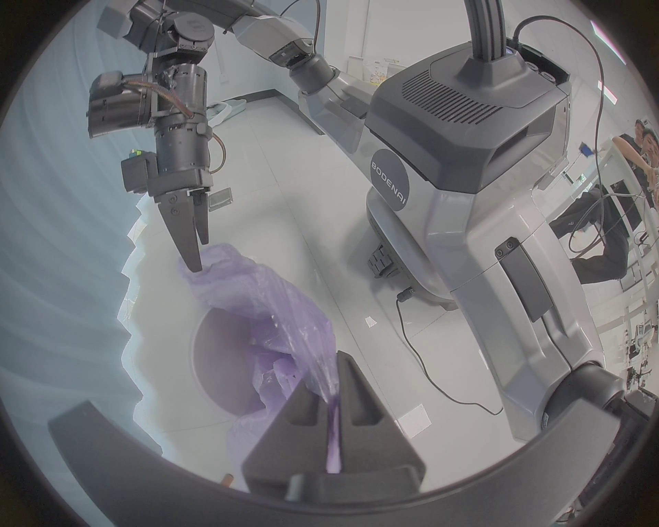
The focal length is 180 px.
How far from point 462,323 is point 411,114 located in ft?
2.069

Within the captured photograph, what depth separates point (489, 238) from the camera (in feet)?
0.459

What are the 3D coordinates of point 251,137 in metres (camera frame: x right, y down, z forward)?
(-0.491, -0.798, 0.918)

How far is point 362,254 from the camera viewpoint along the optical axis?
23.79 inches

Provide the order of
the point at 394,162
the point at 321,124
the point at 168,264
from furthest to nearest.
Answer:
the point at 168,264
the point at 321,124
the point at 394,162

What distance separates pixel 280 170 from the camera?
78.2cm

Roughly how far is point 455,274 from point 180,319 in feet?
2.467

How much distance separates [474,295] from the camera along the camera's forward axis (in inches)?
6.13

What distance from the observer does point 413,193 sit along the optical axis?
0.171 metres

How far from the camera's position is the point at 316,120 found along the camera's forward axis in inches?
12.47

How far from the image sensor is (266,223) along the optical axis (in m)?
0.652

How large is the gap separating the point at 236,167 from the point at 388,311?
0.963 metres

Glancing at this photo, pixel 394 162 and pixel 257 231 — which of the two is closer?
pixel 394 162

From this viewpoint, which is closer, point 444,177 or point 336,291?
point 444,177

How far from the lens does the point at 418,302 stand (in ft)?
1.741

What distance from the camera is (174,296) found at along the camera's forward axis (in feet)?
1.704

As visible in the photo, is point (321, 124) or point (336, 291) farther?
point (336, 291)

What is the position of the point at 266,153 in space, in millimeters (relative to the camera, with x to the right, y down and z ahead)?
(-345, -599, 839)

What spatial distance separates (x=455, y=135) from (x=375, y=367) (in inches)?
20.62

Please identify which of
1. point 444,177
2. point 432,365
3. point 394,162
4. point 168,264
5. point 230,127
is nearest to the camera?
point 444,177

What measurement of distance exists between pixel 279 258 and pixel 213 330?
1.153 ft

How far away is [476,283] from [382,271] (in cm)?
34.0

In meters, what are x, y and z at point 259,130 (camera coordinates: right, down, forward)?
(-0.468, -0.897, 0.966)
